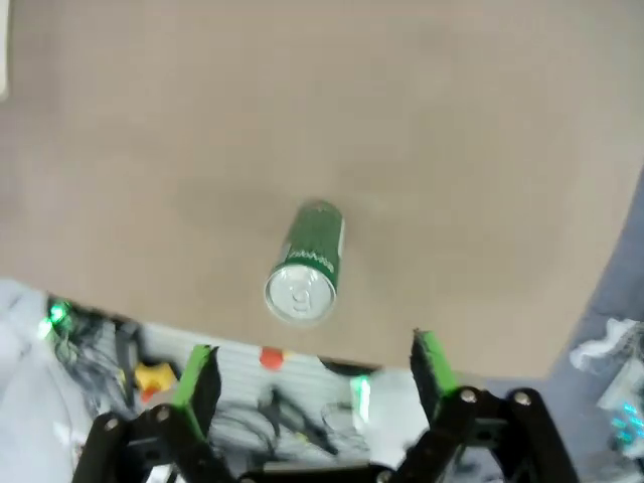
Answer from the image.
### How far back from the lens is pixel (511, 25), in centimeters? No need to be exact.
25 cm from the camera.

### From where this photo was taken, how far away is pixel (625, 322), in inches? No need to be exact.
Looks like 53 in.

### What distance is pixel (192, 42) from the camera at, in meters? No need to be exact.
That's 0.30 m.

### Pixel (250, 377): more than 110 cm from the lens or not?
no

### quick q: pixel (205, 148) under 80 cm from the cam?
yes

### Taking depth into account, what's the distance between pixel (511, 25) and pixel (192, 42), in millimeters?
That's roughly 303 mm.

